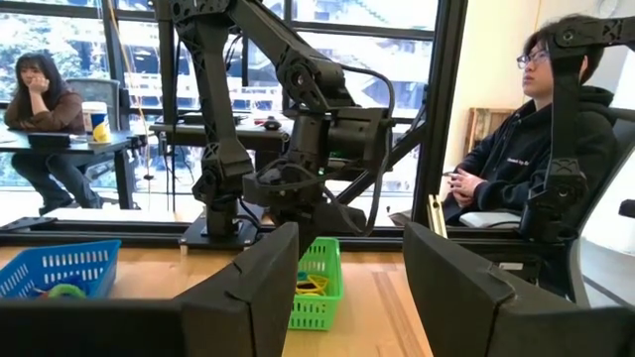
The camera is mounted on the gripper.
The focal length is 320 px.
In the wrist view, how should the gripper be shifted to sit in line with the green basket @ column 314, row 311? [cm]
left: 1.8 cm, down: 21.0 cm
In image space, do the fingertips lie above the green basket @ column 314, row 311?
yes
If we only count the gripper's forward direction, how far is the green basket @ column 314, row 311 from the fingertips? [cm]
roughly 19.7 cm
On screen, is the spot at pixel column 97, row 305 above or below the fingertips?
below
